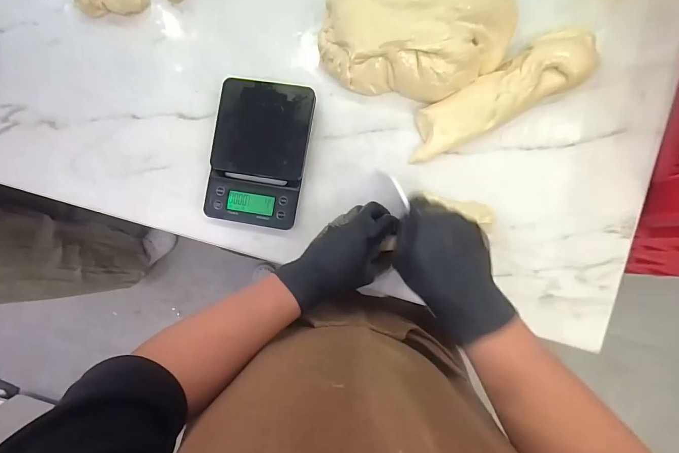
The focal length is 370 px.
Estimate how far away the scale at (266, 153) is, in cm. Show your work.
Endpoints: (271, 81), (247, 224)
Real size: about 19.7 cm
Size in pixels = sqrt((271 - 247)^2 + (224 - 81)^2) = 145 px
Depth = focal length * real size / size in pixels = 370 * 19.7 / 145 = 50.3 cm
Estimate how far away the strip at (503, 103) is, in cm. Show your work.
Endpoints: (409, 160), (599, 59)
Real size: about 27.8 cm
Size in pixels = sqrt((599 - 409)^2 + (160 - 59)^2) = 215 px
Depth = focal length * real size / size in pixels = 370 * 27.8 / 215 = 47.8 cm
